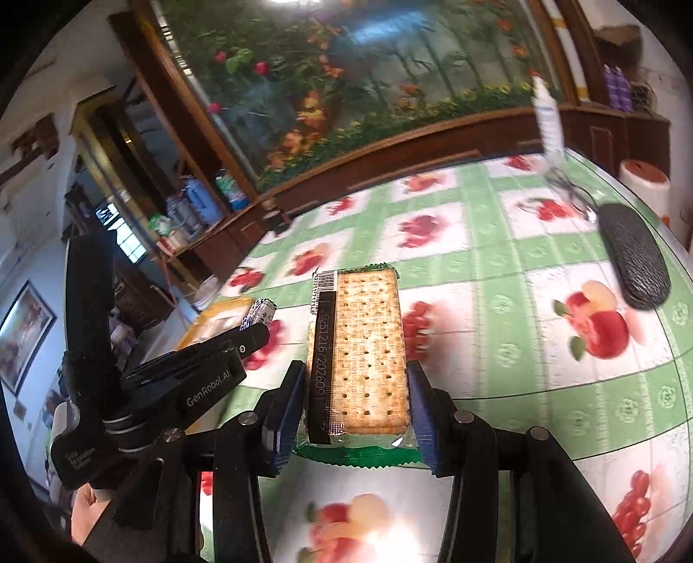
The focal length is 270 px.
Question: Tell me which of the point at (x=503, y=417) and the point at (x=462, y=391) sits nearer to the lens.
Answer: The point at (x=503, y=417)

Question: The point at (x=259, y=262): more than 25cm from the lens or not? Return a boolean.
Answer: True

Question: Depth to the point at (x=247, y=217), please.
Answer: About 145.8cm

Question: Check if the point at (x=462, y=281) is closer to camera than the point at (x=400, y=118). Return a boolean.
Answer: True

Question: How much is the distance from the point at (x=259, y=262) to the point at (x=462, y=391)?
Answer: About 52.0cm

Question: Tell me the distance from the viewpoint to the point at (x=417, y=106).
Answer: About 95.8cm

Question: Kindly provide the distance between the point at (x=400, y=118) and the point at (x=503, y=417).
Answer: About 125.8cm

